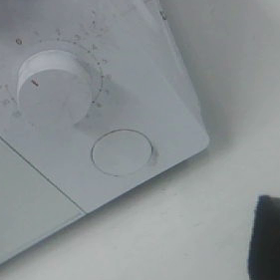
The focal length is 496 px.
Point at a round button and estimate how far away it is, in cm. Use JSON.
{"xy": [122, 151], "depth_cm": 28.5}
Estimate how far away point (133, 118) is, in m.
0.272
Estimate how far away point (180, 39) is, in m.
0.424
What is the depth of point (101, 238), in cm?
31.8
